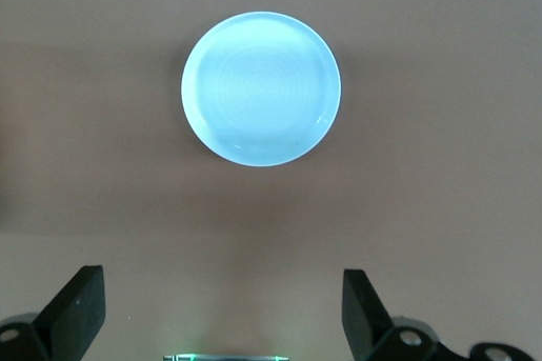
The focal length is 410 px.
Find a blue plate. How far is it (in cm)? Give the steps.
Location: (262, 78)
Opposite edges: (181, 88), (340, 88)
Span in pixels = 340 − 181 = 159 px
Real span ≈ 18.5 cm
Depth = focal length × real span ÷ span in pixels = 410 × 18.5 ÷ 159 = 47.7 cm
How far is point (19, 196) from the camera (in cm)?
53.5
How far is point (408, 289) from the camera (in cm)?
59.8
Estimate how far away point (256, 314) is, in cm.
60.9
